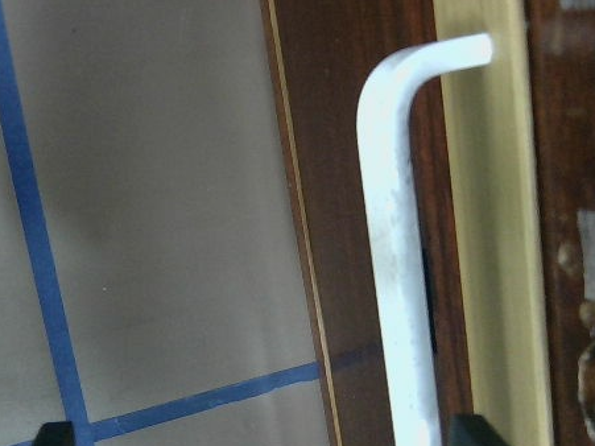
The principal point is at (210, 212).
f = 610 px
Give the vector from the gripper fingertips to the white bent handle in inches, in the camera frame with x forward, y left, z up.
(-0.8, -1.2, 3.5)
